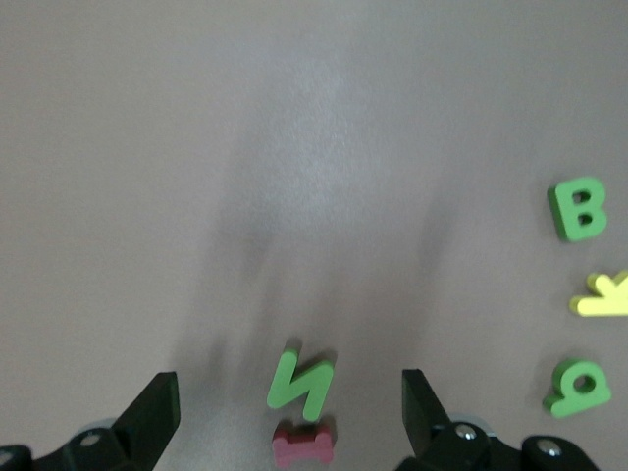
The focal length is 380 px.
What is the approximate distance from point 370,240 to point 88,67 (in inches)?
7.16

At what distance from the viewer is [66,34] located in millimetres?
205

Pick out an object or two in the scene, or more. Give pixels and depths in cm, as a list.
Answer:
- red letter (304, 444): 20.0 cm

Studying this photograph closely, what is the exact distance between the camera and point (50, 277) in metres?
0.21

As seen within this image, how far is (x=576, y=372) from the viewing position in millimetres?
194

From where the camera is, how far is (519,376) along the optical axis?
0.21 meters

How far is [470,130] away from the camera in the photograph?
0.20m

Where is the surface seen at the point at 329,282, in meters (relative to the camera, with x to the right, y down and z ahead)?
(0.007, 0.025, 0.213)

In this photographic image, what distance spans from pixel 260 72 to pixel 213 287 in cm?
12.1

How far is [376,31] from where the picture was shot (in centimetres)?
20.1

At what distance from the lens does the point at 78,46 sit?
20.5 cm

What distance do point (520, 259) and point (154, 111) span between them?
217 mm

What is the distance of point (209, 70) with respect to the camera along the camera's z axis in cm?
20.5

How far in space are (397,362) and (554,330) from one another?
89 millimetres

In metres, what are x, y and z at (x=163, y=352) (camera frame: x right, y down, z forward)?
(-0.089, 0.067, 0.220)
